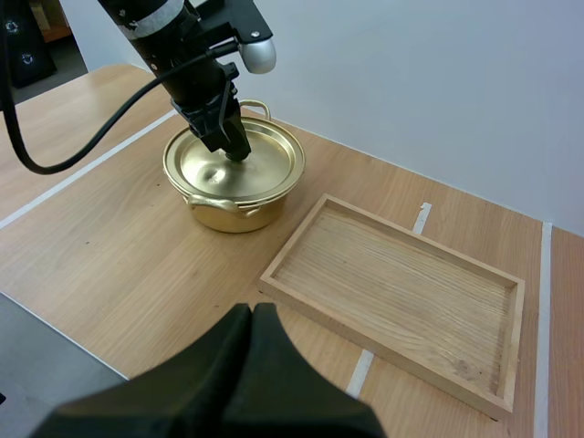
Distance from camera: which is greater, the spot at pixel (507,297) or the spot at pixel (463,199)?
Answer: spot at pixel (463,199)
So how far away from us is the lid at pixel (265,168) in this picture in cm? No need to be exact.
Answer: 42
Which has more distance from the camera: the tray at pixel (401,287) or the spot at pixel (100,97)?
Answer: spot at pixel (100,97)
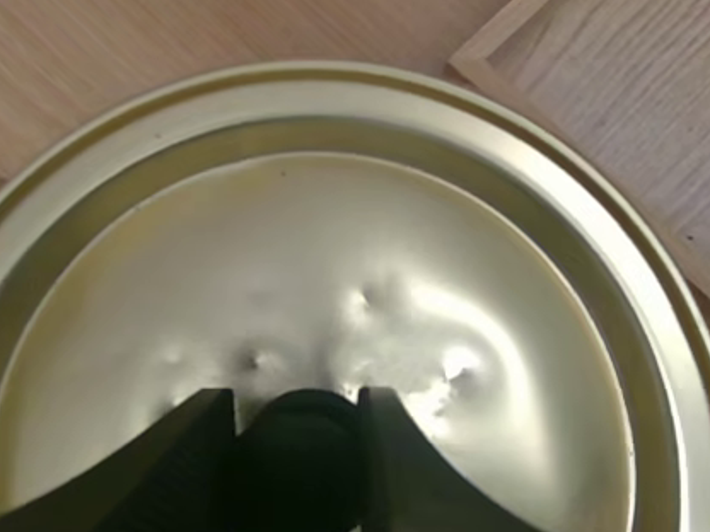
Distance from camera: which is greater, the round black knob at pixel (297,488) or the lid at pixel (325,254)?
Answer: lid
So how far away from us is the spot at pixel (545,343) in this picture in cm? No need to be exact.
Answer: 14
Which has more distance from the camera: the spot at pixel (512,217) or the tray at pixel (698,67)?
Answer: tray at pixel (698,67)
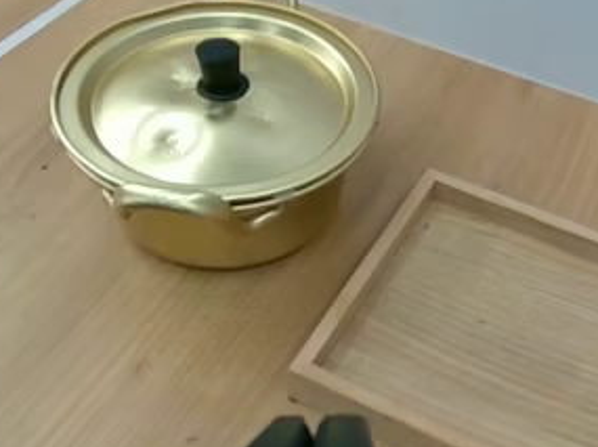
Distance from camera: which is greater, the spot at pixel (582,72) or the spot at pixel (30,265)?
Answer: spot at pixel (582,72)
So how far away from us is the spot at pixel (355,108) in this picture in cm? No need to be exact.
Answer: 43
